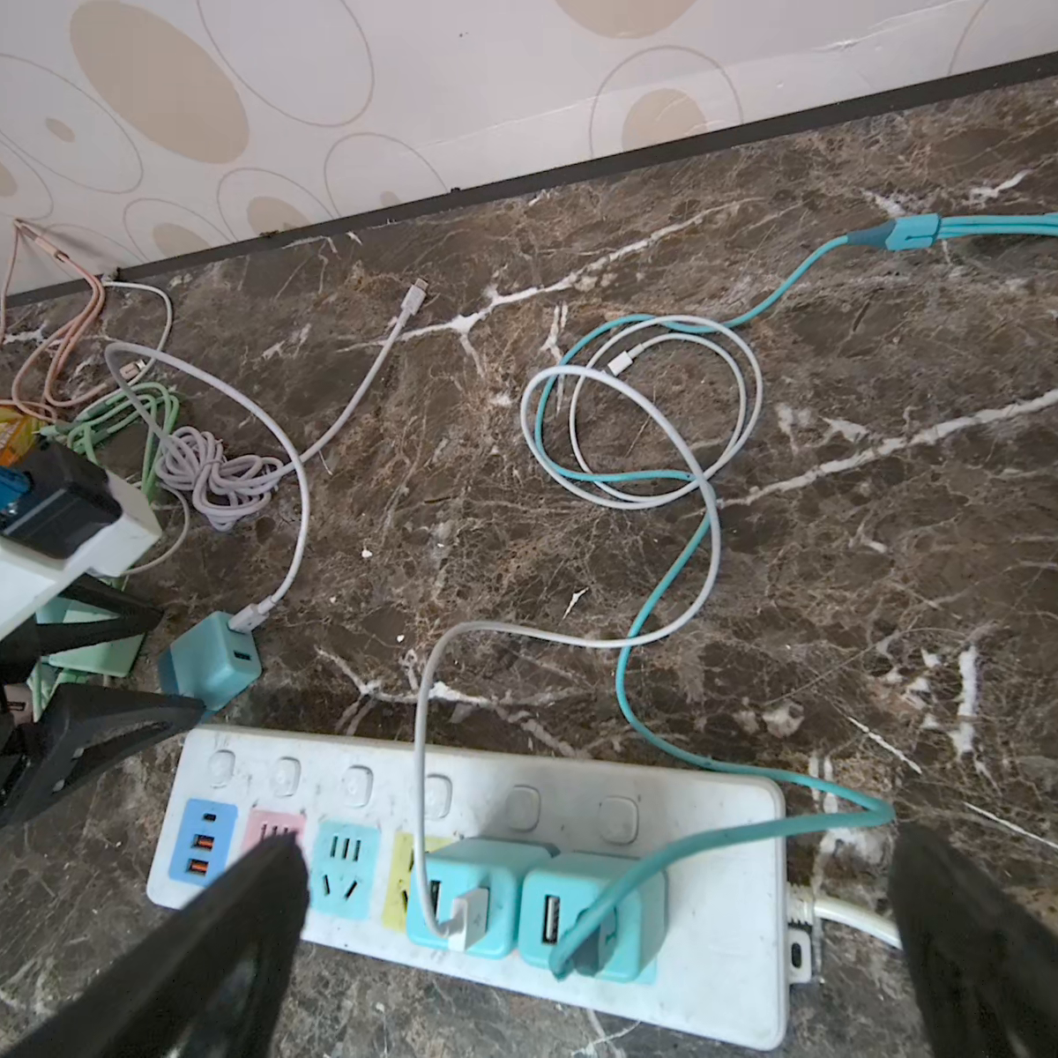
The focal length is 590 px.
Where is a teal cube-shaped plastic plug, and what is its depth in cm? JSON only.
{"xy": [208, 666], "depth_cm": 32.5}
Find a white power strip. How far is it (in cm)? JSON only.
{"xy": [267, 780], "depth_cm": 28.6}
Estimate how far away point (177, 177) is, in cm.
48.0
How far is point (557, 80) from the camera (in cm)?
38.3
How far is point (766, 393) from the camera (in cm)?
30.1
